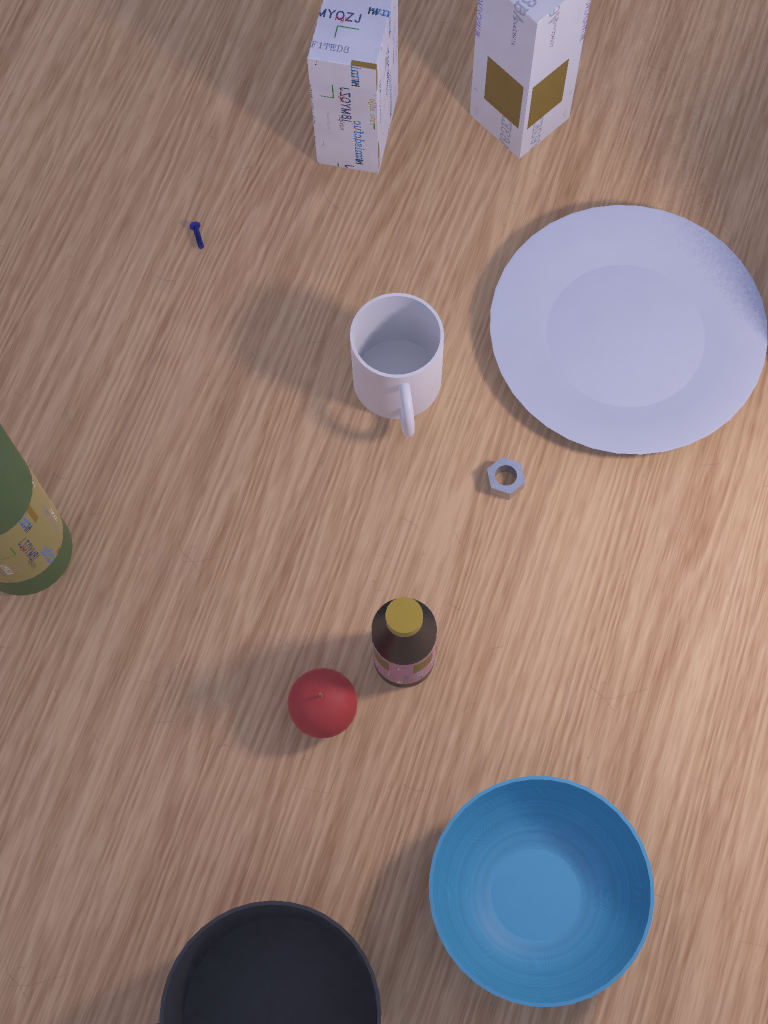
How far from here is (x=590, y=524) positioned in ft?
4.462

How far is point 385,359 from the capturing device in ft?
4.640

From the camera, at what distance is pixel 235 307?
1.439 m

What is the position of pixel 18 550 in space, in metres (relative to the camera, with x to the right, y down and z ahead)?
(-0.307, 0.032, 1.243)

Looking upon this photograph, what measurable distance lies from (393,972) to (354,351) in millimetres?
535

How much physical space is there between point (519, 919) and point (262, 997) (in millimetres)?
223

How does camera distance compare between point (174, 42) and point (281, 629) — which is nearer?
point (281, 629)

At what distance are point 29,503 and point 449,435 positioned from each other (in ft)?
1.318

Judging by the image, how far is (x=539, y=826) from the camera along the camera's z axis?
1.258m

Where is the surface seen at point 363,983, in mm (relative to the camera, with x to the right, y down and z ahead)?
(-17, 390, 1224)

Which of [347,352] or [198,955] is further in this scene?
[347,352]

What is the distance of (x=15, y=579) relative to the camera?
4.260ft

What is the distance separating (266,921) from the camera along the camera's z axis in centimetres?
124.1

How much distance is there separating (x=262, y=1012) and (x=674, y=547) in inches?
21.43

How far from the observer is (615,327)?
1.423 meters

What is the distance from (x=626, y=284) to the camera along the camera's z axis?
1.438m
